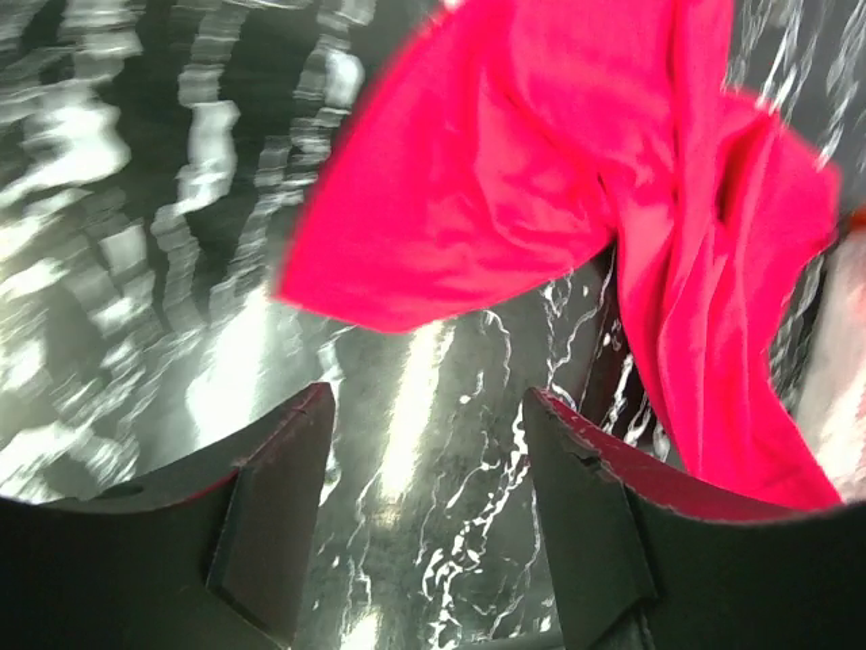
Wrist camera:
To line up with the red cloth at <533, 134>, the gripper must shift right.
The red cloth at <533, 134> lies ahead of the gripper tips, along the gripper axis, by 22.6 centimetres.
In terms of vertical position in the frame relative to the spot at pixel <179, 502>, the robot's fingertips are further up.
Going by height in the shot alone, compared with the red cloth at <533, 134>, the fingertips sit lower.
